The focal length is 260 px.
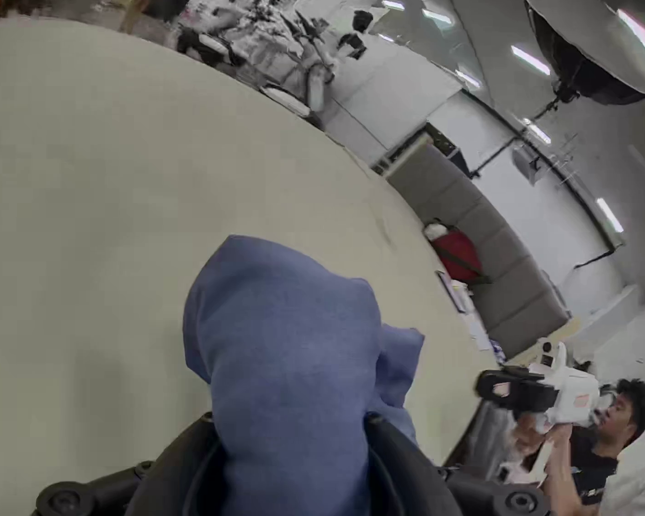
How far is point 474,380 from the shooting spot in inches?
20.38

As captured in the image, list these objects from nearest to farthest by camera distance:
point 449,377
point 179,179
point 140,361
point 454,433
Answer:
1. point 140,361
2. point 179,179
3. point 454,433
4. point 449,377

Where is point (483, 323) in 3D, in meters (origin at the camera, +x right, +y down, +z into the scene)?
(0.699, 0.255, 0.960)

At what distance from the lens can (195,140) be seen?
11.53 inches

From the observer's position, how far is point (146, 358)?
0.11m

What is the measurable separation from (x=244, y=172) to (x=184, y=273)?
20.4 cm

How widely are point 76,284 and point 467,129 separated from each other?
8158 mm

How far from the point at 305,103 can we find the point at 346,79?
4.017ft

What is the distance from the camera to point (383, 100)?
2825 mm

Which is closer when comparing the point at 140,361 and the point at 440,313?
the point at 140,361

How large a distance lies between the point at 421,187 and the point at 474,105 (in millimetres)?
7282

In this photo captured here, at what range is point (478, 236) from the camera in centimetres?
105.2

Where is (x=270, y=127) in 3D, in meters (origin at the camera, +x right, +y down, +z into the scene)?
(-0.116, -0.318, 0.574)

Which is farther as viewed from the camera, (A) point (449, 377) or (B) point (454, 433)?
(A) point (449, 377)

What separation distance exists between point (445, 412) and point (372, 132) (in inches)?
125.06

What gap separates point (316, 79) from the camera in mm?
2223

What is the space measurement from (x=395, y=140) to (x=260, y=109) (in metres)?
2.53

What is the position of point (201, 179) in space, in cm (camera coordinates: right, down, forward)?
(-12.5, -8.7, 25.0)

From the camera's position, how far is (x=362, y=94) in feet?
9.83

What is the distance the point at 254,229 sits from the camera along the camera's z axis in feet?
0.85

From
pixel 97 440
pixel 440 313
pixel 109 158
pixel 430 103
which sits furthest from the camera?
pixel 430 103

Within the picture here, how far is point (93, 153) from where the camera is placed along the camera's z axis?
161 millimetres

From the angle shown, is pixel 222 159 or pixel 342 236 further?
pixel 342 236
